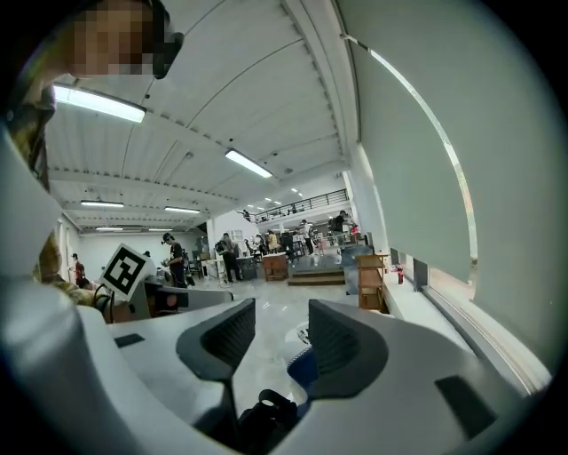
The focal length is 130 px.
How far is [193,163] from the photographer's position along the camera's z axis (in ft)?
7.25

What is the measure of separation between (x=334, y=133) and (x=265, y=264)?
3.58m

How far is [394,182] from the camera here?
1059mm

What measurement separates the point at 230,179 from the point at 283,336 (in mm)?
3442

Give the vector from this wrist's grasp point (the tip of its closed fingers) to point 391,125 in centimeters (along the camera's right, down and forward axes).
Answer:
(84.4, -88.2, 60.1)

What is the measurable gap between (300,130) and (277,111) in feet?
1.89

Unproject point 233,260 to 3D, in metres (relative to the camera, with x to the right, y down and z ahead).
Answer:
(-1.613, 0.917, 4.099)

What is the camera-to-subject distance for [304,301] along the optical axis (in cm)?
215.5

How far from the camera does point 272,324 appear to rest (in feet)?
5.21

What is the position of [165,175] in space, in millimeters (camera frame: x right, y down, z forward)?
(-2566, -1228, 2208)

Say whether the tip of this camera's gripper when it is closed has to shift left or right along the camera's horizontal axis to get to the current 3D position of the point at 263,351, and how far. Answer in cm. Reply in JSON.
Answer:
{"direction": "left", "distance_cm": 20.7}

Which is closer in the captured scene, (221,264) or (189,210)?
(189,210)

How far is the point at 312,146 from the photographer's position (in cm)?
244.3

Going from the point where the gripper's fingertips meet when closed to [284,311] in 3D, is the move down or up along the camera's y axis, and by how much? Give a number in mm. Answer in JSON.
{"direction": "down", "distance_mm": 1187}

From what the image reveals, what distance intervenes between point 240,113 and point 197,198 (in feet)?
10.25

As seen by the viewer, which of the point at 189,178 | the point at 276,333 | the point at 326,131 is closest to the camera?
the point at 276,333

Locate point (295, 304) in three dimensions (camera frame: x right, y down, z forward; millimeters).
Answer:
(199, 1216, 2098)

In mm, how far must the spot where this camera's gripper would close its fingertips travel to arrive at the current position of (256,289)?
3436

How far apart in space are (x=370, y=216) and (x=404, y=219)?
3.149 ft

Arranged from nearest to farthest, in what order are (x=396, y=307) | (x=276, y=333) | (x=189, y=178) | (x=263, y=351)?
(x=396, y=307)
(x=263, y=351)
(x=276, y=333)
(x=189, y=178)

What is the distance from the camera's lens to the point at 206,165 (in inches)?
93.94

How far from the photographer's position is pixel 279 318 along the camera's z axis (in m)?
1.73

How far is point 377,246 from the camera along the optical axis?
1859mm

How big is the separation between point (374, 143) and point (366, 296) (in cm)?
208.6

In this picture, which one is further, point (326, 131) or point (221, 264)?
point (221, 264)

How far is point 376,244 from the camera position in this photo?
187.1 cm

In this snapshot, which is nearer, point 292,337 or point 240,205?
point 292,337
